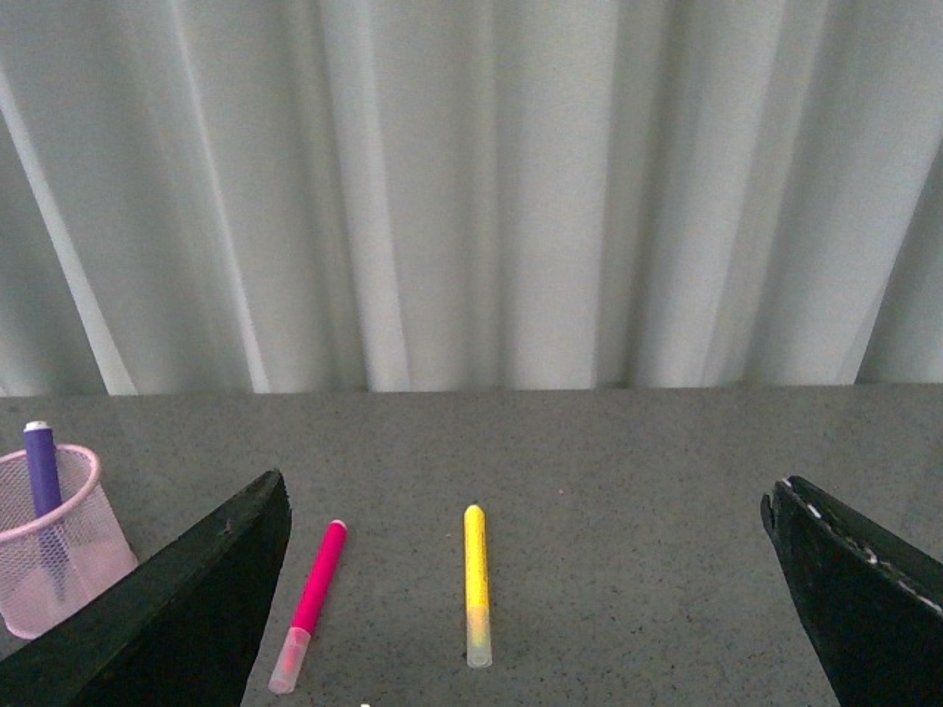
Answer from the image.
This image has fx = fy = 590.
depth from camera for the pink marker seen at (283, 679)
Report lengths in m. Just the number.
0.348
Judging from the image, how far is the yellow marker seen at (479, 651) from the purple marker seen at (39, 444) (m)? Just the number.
0.309
